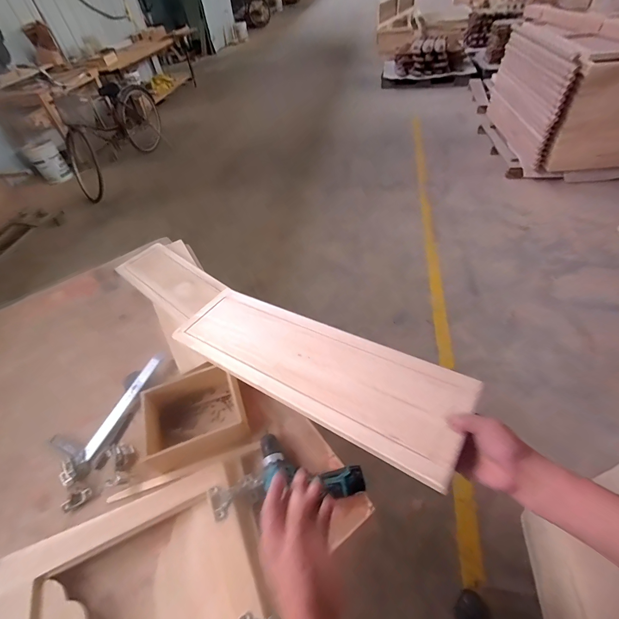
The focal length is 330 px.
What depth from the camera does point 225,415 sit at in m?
0.797

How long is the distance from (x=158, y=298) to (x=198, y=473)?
0.545 m

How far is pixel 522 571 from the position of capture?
3.558 ft

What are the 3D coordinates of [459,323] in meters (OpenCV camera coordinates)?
(0.883, 0.081, 1.925)

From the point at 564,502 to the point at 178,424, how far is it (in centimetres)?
72.3

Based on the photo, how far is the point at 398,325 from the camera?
6.502 ft

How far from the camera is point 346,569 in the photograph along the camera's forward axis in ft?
3.455

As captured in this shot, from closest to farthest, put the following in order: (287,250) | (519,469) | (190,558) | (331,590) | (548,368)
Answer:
(331,590), (519,469), (190,558), (548,368), (287,250)

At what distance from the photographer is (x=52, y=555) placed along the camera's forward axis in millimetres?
619

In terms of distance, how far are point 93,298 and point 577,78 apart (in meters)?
2.894

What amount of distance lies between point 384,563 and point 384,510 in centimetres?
14.9

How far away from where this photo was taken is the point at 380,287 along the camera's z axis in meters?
2.079

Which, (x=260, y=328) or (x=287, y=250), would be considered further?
(x=287, y=250)

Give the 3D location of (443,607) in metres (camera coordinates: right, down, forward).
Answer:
(0.422, 0.937, 1.027)

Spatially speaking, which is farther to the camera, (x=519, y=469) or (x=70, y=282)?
(x=70, y=282)

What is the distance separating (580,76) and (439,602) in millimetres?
2824

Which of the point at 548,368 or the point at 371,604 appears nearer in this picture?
the point at 371,604

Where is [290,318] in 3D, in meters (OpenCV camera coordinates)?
(-0.039, 0.020, 0.680)

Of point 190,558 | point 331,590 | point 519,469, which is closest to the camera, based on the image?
point 331,590

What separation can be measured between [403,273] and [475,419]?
5.435 feet

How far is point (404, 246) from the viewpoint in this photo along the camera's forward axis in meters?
2.033

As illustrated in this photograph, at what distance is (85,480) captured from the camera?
0.728 m

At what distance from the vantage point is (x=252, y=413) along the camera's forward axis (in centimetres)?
70.3
